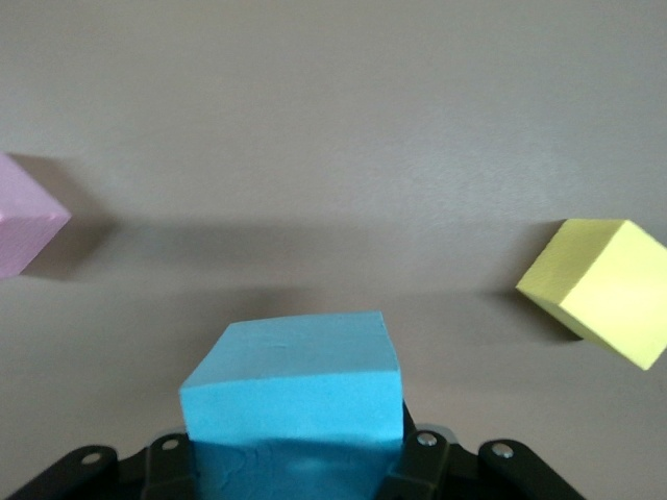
camera to pixel <459, 302> distance pls
Answer: 28.1 centimeters.
What's the 3D distance pixel <547, 188> to pixel <459, 302>?
Answer: 9.9 centimeters.
Find the real distance, not the image one, between pixel <250, 351> and pixel <26, 170>.
Answer: 25.0 centimeters.
What's the range from the camera to pixel <547, 188>?
Answer: 27.4 centimeters.
checking depth order, pixel <250, 351> or pixel <241, 298> nearer the camera?
Answer: Pixel <250, 351>.
Give the 3D distance separating pixel <241, 298> and pixel <486, 289>.
Answer: 17.1 centimeters.
